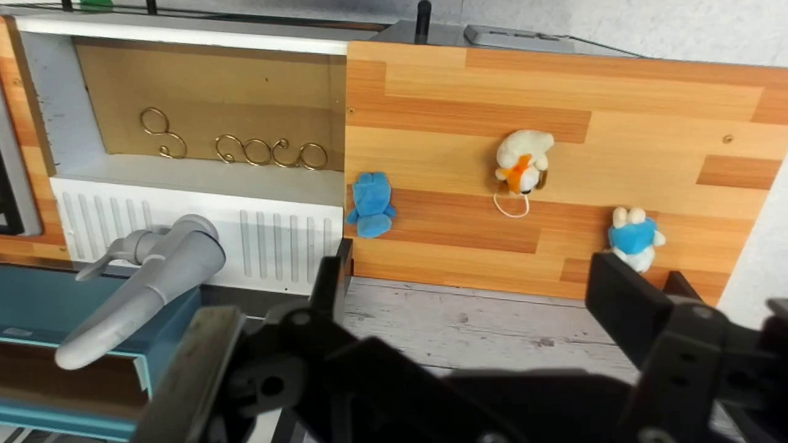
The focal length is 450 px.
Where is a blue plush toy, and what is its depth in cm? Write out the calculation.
Location: (373, 213)
Edge pixels: (371, 173), (371, 237)
Size in the image = 237 - 173 = 64 px
Real size ≈ 6.5 cm
Depth = focal length * real size / size in the image = 450 * 6.5 / 64 = 45.7 cm
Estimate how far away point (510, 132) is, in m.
0.430
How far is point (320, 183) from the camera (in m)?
0.542
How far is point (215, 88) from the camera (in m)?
0.533
